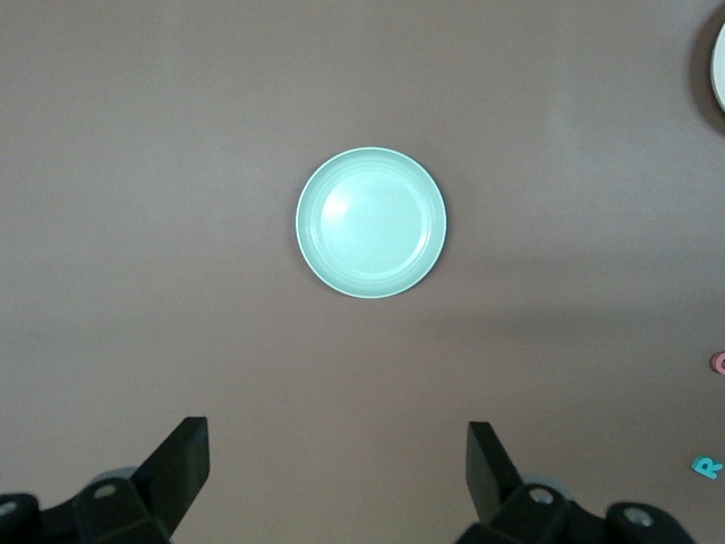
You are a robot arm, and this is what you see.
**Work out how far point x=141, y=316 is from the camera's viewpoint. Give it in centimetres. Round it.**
The camera is 63 cm from point x=141, y=316.

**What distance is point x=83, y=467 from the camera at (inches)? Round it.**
26 in or so.

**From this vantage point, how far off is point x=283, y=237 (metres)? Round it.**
0.61 m, roughly.

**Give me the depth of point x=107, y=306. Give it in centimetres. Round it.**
I'd say 63 cm.

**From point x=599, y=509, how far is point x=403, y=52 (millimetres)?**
Somewhere around 719 mm.

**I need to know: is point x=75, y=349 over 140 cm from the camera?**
no

